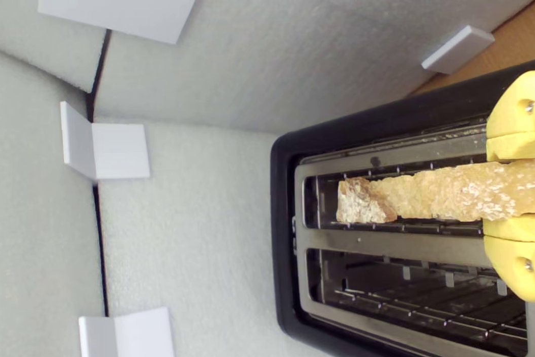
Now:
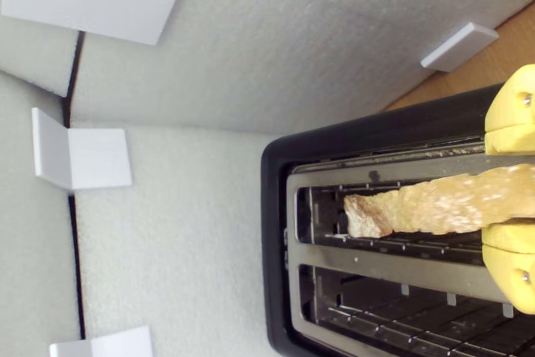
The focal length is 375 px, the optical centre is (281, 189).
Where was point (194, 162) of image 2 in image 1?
[207, 157]
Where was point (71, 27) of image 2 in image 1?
[98, 25]
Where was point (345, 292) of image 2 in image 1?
[350, 277]
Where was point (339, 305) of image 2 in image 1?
[344, 288]
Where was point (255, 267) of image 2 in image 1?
[264, 257]
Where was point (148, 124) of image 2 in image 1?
[165, 121]
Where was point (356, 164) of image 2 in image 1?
[359, 152]
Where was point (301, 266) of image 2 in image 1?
[309, 250]
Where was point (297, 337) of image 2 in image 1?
[305, 318]
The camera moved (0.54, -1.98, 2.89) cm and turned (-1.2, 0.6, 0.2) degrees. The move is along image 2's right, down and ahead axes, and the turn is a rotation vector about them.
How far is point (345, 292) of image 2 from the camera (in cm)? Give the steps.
Same point in image 1: (350, 277)
Lens distortion: small
Without the rotation = (350, 277) rotated by (1.2, -0.6, -0.2) degrees = (346, 268)
Shift in y = 268 - 292 = -24 px
Pixels from centre = 268 - 189 = 79 px
Depth = (focal length * move down - pixels from centre * move ahead) / shift = (375 * (-1.98) - 79 * 2.89) / (-24) = (-742.5 - 228.31) / (-24) = -970.81 / (-24) = 40.5 cm
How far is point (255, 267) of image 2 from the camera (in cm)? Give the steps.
Same point in image 1: (264, 257)
Lens distortion: small
Without the rotation = (264, 257) rotated by (1.2, -0.6, -0.2) degrees = (260, 249)
Shift in y = 249 - 267 = -18 px
Pixels from centre = 249 - 189 = 60 px
Depth = (focal length * move down - pixels from centre * move ahead) / shift = (375 * (-1.98) - 60 * 2.89) / (-18) = (-742.5 - 173.4) / (-18) = -915.9 / (-18) = 50.9 cm
